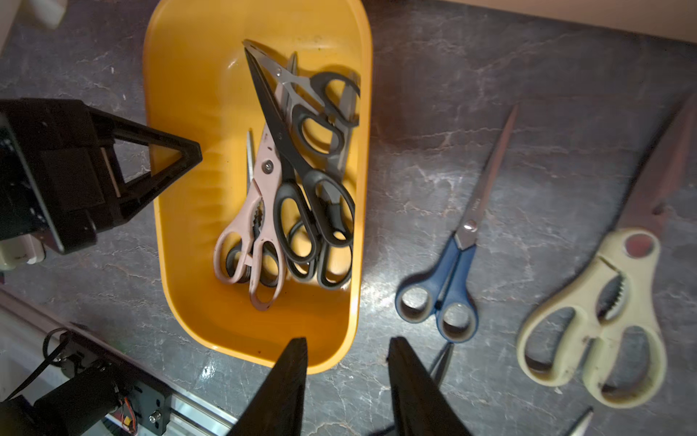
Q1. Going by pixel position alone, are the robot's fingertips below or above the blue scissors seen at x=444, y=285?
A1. In the camera image, the robot's fingertips are below the blue scissors seen at x=444, y=285.

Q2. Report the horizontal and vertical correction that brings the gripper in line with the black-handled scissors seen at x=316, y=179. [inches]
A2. The in-plane displacement between the gripper axis and the black-handled scissors seen at x=316, y=179 amounts to 1.0 in to the left and 0.9 in up.

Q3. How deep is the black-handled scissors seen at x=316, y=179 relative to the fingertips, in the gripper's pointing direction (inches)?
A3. To be level with the black-handled scissors seen at x=316, y=179, the gripper must still advance 5.0 in.

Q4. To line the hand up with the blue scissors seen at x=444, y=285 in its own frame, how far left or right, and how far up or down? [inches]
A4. To line the gripper up with the blue scissors seen at x=444, y=285 in its own frame, it should move 3.2 in to the right and 2.0 in down.

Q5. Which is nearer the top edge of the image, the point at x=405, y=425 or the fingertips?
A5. The fingertips are closer to the top edge than the point at x=405, y=425.

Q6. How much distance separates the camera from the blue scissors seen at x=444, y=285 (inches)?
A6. The camera is separated from the blue scissors seen at x=444, y=285 by 7.9 in.

